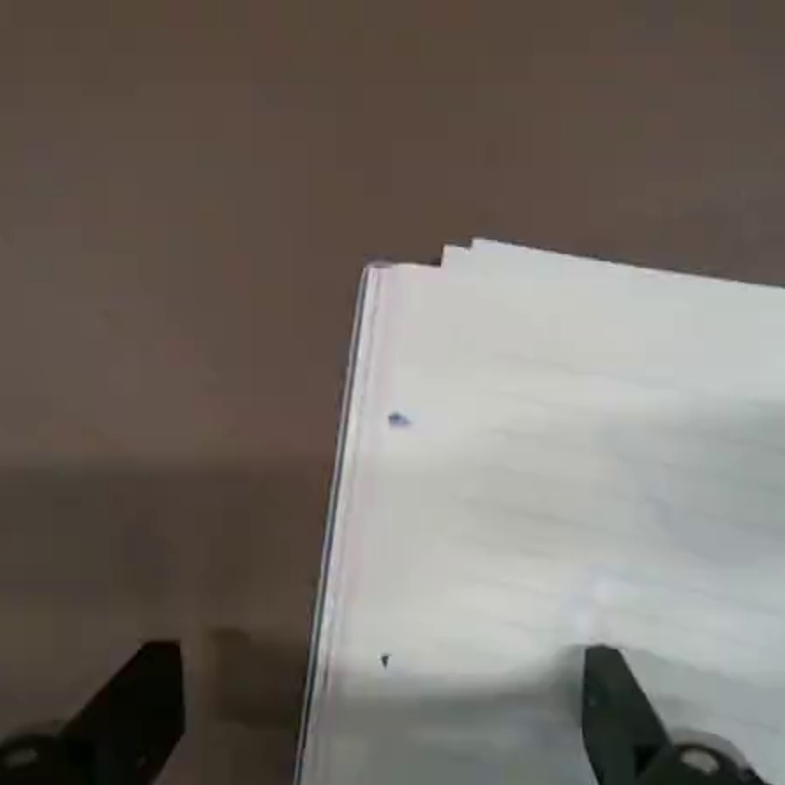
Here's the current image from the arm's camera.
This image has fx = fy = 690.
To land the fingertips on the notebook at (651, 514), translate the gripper 5.6 centimeters to the right, 3.5 centimeters up and 0.8 centimeters back.
